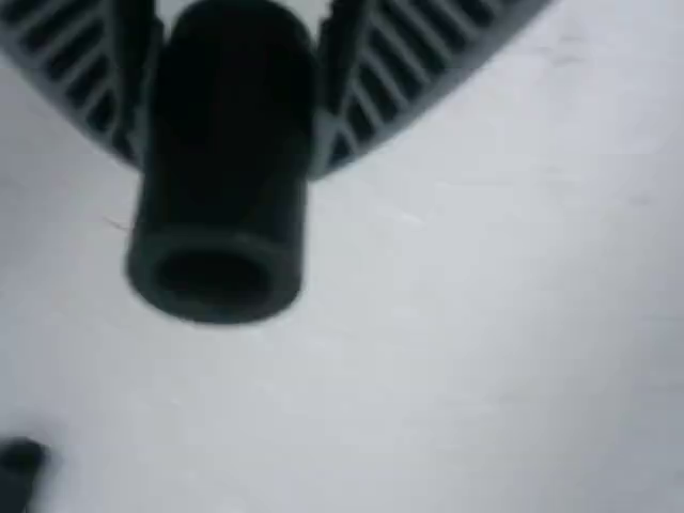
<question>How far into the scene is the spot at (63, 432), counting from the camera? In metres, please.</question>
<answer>0.245 m.</answer>
